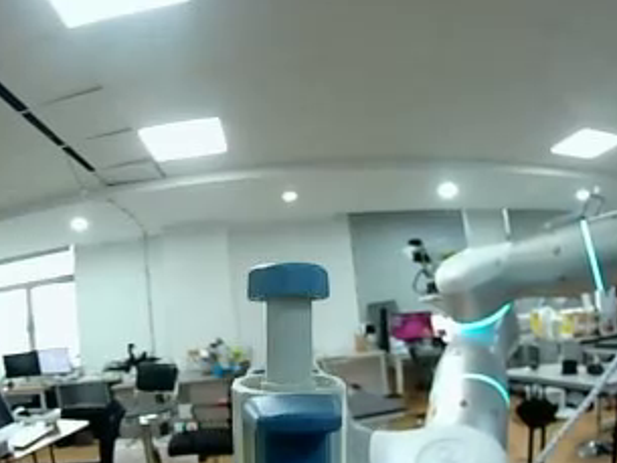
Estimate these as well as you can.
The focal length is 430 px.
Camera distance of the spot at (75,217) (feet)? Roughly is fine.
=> Its depth is about 13 ft.
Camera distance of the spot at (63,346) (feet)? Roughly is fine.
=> Its depth is about 15 ft.
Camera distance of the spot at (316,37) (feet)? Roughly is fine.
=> Its depth is about 7 ft.
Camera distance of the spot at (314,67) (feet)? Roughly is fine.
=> Its depth is about 8 ft.
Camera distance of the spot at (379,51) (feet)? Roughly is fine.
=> Its depth is about 8 ft.
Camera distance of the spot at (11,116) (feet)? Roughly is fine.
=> Its depth is about 7 ft.
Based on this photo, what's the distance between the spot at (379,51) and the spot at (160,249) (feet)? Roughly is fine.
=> Looks like 12 ft.
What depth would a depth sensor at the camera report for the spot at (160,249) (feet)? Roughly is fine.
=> 17 ft or so.
